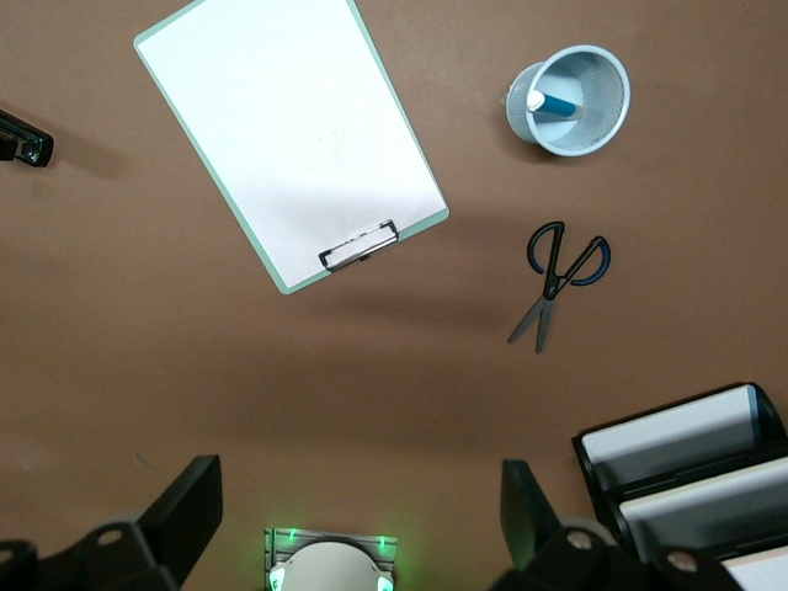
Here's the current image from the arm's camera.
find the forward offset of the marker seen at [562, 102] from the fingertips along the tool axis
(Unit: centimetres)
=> around 30.1 centimetres
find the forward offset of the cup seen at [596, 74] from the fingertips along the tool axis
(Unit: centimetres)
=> around 30.5 centimetres
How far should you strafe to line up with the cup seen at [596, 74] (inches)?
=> right: 7.9 inches
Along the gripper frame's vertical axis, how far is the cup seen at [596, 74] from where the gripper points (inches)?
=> up: 9.2 inches
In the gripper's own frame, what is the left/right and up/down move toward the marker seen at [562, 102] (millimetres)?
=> right: 167 millimetres; up: 208 millimetres
